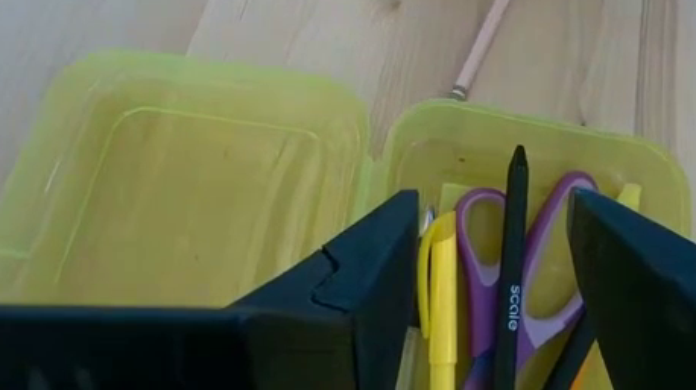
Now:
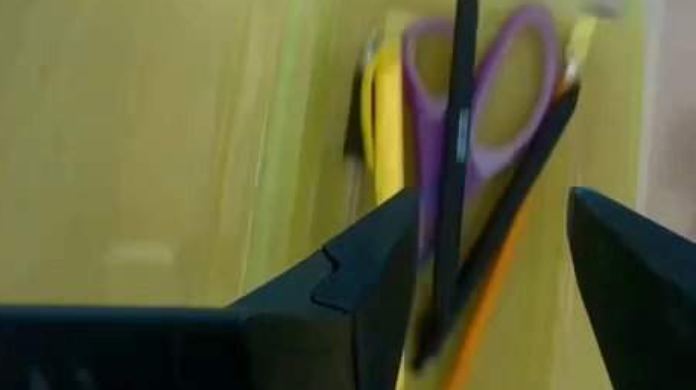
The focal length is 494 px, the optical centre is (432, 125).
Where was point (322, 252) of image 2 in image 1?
on the gripper
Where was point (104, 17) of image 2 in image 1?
[200, 189]
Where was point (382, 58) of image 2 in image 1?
[437, 228]
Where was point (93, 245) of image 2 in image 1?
out of view
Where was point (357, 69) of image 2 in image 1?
[415, 237]
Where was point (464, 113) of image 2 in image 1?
[515, 284]
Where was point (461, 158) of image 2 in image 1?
[512, 323]
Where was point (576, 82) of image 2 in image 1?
hidden
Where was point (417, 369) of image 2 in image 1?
out of view
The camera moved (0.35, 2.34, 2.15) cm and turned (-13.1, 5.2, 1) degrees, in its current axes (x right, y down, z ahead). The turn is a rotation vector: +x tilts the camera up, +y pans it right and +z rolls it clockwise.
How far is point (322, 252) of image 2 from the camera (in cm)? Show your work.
In image 1: it moves with the camera, so can't triangulate
Estimated depth ~ 7.4 cm
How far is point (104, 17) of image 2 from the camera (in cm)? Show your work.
In image 1: (200, 189)
Lens distortion: small
Without the rotation = (200, 189) rotated by (13.1, -5.2, -1) degrees = (144, 80)
Parallax in y = 80 - 17 = 63 px
Pixels from centre = 80 - 125 = -45 px
Depth = (focal length * move down - pixels from centre * move ahead) / parallax = (494 * 2.34 - (-45) * 2.15) / 63 = (1155.96 - (-96.75)) / 63 = 1252.71 / 63 = 19.9 cm
